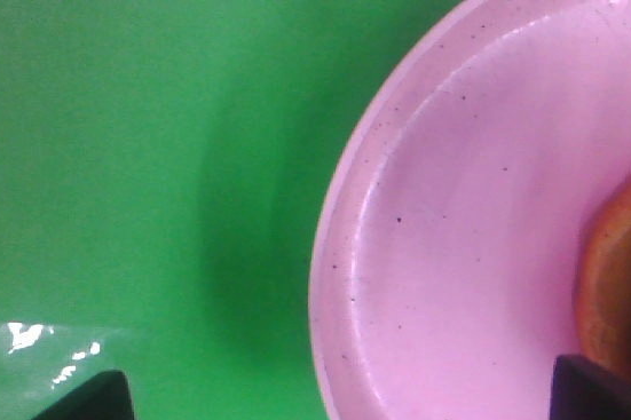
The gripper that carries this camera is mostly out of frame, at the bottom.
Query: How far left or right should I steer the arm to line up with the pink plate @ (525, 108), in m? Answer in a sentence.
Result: The sideways correction needed to align the end effector with the pink plate @ (525, 108) is 0.061 m to the right.
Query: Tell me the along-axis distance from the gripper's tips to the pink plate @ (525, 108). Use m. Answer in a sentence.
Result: The along-axis distance from the fingertips to the pink plate @ (525, 108) works out to 0.081 m.
